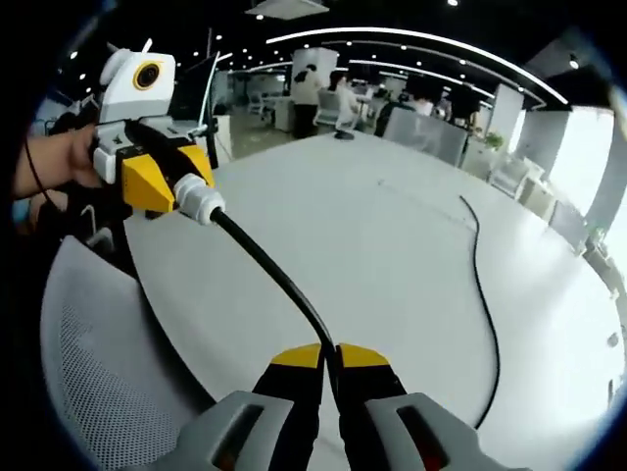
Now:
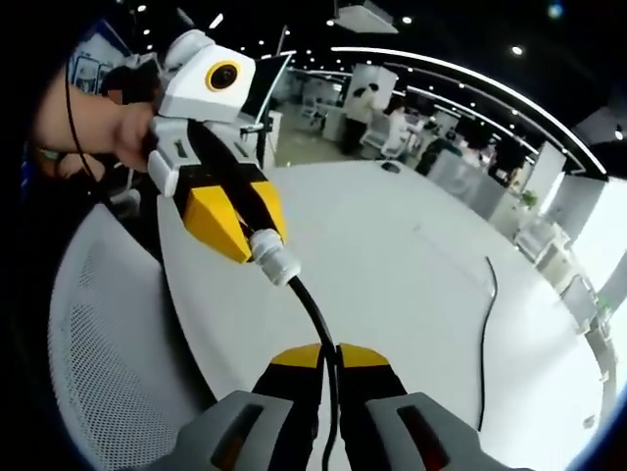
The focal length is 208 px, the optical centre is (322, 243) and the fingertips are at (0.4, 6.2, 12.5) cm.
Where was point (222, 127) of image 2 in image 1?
[156, 119]
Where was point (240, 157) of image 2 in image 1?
[170, 134]
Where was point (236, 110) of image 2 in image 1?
[166, 103]
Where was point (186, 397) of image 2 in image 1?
[180, 399]
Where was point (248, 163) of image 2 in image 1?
[177, 137]
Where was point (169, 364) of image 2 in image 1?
[161, 372]
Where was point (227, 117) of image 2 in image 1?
[159, 110]
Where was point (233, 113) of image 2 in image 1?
[164, 106]
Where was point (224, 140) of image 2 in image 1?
[157, 128]
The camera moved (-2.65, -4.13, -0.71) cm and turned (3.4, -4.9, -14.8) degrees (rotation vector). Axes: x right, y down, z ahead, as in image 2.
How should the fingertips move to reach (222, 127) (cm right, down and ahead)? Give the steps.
In image 1: (156, 119)
Lens distortion: too large to triangulate
Depth by eye ≈ 14.0 cm
Right of the camera ≈ -8.4 cm
Down from the camera ≈ -9.8 cm
Offset = (right, down, depth) - fingertips = (-8.4, -9.8, 14.0) - (0.4, 6.2, 12.5) = (-8.8, -16.0, 1.5) cm
Would the fingertips close on that exact spot? no
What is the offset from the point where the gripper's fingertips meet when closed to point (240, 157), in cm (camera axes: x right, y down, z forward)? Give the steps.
In image 1: (170, 134)
Lens distortion: too large to triangulate
Depth by eye ≈ 13.3 cm
Right of the camera ≈ -6.0 cm
Down from the camera ≈ -6.3 cm
Offset = (right, down, depth) - fingertips = (-6.0, -6.3, 13.3) - (0.4, 6.2, 12.5) = (-6.4, -12.5, 0.8) cm
Would the fingertips close on that exact spot? no
